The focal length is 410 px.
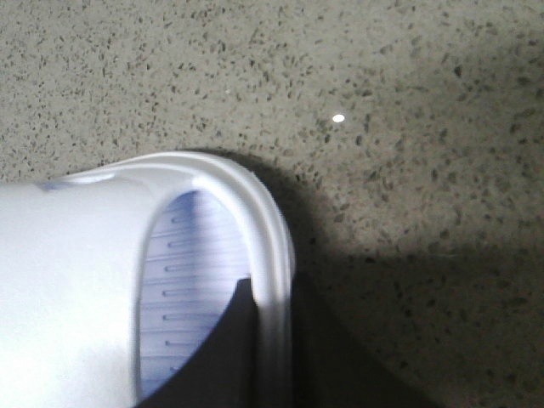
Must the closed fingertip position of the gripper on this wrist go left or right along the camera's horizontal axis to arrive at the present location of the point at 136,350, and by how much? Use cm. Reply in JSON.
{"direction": "left", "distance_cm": 4.1}

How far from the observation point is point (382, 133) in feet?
0.42

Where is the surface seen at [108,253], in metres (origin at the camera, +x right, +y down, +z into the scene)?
(-0.052, 0.018, 0.131)

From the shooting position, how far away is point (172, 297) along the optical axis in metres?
0.14

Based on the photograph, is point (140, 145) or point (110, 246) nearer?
point (110, 246)

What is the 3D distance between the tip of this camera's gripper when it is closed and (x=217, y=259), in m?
0.03

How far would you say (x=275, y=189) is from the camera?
5.69 inches

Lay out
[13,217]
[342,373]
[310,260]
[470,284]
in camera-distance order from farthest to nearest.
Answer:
1. [13,217]
2. [310,260]
3. [470,284]
4. [342,373]

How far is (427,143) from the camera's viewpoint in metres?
0.12

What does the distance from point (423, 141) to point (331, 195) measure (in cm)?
3.2

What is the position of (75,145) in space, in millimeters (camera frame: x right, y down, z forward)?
(-94, -23, 197)

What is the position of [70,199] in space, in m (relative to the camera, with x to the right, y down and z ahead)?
(-0.072, 0.001, 0.148)

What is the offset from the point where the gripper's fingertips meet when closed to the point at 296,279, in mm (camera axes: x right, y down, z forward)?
(5, -9, -6)

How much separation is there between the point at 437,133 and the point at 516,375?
67 millimetres

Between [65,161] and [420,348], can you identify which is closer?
[420,348]

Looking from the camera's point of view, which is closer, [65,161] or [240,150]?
[240,150]

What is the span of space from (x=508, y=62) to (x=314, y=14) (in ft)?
0.21

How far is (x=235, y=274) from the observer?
0.449 feet

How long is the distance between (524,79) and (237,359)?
103mm

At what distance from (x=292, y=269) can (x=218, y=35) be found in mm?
100

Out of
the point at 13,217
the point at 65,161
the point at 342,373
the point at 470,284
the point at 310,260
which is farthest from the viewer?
the point at 65,161

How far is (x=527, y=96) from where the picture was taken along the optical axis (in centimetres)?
11.2

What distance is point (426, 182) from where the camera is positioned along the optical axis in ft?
0.40

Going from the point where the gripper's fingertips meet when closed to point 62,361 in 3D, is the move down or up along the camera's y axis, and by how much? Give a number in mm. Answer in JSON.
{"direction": "down", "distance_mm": 21}

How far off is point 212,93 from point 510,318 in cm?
12.3

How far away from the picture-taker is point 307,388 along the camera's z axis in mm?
65

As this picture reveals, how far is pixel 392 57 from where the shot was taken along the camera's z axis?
0.428ft
